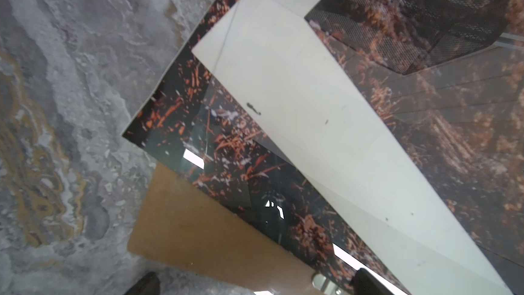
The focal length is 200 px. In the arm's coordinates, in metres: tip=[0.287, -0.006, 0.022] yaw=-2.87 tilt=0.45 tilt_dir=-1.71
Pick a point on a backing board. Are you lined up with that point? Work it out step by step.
Backing board: pixel (191, 229)
Going straight down, the gripper lands at: (249, 268)
Gap right in the image ~ -0.028 m
Gap up in the image ~ 0.021 m
Image right, in the arm's axes = (cos(yaw), sin(yaw)) = (cos(-2.87), sin(-2.87)) = (-0.963, -0.268)
Image up, in the arm's axes = (-sin(yaw), cos(yaw)) = (0.268, -0.963)
Move = gap right * image right + gap up * image up = -0.028 * (-0.963, -0.268) + 0.021 * (0.268, -0.963) = (0.033, -0.013) m
Target = tip + move = (0.287, -0.006) + (0.033, -0.013) = (0.320, -0.019) m
Length of the move = sqrt(0.033**2 + (-0.013)**2) = 0.035 m
Lined up (within 0.02 m)? 0.035 >= 0.02, so no
